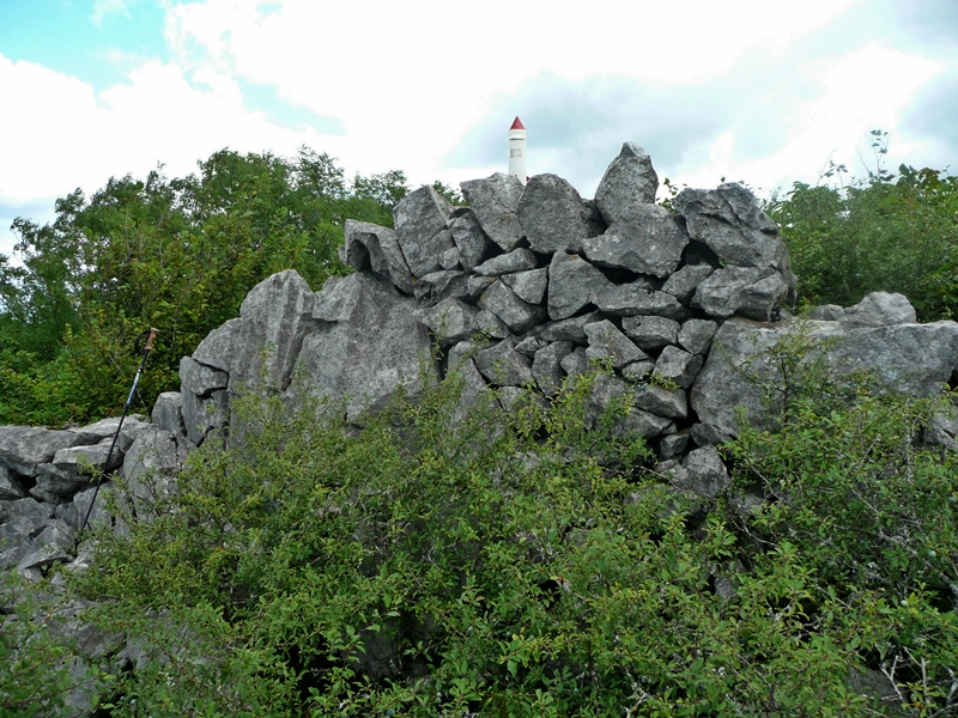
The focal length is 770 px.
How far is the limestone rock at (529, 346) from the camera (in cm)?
440.0
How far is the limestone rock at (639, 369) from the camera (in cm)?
435.0
